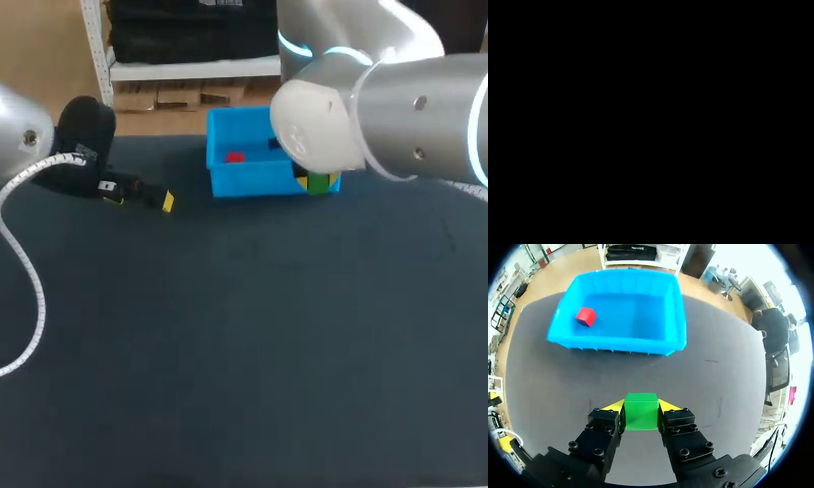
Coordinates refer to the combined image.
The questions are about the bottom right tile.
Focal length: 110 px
In three-dimensional space, how far apart are point (585, 401) and point (715, 304) in cm? -> approx 175.6 cm
Tell me how far it is between the green cube near (642, 410) and the red cube near (586, 316). Use cm. -> Straight line: 19.6 cm.
distance from camera to the green cube near (642, 410) in cm? -> Somewhere near 9.4 cm.
is the blue plastic box near (615, 343) nearer to camera compared to the red cube near (586, 316) -> yes
Need the farther of point (683, 341) and point (688, 375) from the camera. -> Point (688, 375) is deeper.
Tell me whether point (567, 409) is closer to the camera than point (715, 304). -> yes
What distance separates point (585, 401) from the camera in cm? -> Estimated at 18.3 cm.
